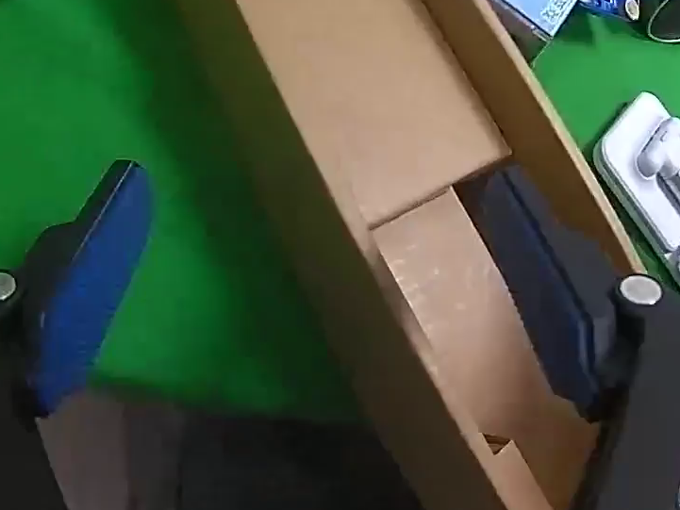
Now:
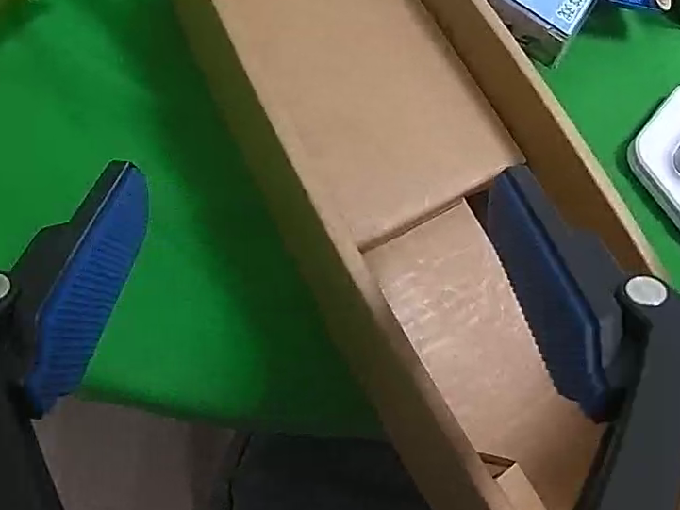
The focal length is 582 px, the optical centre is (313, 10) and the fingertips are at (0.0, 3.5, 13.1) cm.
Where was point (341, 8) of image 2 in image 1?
out of view
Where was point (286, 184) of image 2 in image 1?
[290, 166]
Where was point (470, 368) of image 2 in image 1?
[458, 350]
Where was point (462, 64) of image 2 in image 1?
[455, 58]
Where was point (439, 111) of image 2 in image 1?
[433, 102]
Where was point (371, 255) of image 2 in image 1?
[372, 238]
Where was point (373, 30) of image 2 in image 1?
[371, 18]
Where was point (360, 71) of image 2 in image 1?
[362, 52]
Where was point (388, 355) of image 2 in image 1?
[394, 335]
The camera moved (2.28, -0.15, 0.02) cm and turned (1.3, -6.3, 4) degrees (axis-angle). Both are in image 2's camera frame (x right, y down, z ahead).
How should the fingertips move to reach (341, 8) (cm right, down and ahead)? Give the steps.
Match in image 1: out of view, so can't triangulate
Estimated depth ≈ 20.8 cm
Right of the camera = (x - centre x) · depth / focal length = (341 - 313) · 20.8 / 582 = 1.0 cm
Down from the camera = (y - centre y) · depth / focal length = (8 - 10) · 20.8 / 582 = -0.1 cm
From the fingertips = (right, down, depth) - fingertips = (1.0, -0.1, 20.8) - (0.0, 3.5, 13.1) = (1.0, -3.6, 7.7) cm
Would the fingertips close on that exact spot? no
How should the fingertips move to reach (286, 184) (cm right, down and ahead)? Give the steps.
Match in image 1: (290, 166)
Lens distortion: small
Corrected for the turn = (290, 166) rotated by (-1.3, 6.3, -4) degrees = (366, 180)
Disparity in x = 366 - 286 = 80 px
Pixels from centre = 366 - 313 = 53 px
Depth = (focal length · move right - pixels from centre · move ahead) / disparity = (582 · 2.28 - 53 · 0.02) / 80 = (1326.96 - 1.06) / 80 = 1325.9 / 80 = 16.6 cm
Right of the camera = (x - centre x) · depth / focal length = (286 - 313) · 16.6 / 582 = -0.8 cm
Down from the camera = (y - centre y) · depth / focal length = (184 - 10) · 16.6 / 582 = 5.0 cm
From the fingertips = (right, down, depth) - fingertips = (-0.8, 5.0, 16.6) - (0.0, 3.5, 13.1) = (-0.8, 1.5, 3.5) cm
Would the fingertips close on that exact spot? no
